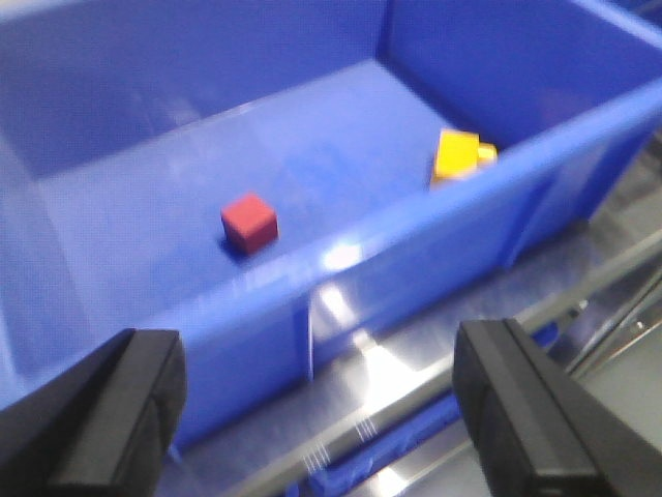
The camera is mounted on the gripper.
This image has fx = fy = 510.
Starting above the yellow studded brick @ <460, 154>, does the gripper need to move right in the image to reach the red cube @ <250, 222>?
=> no
Exchanging the red cube @ <250, 222> with the yellow studded brick @ <460, 154>, does the red cube @ <250, 222> travel toward the image's left or right side?
=> right
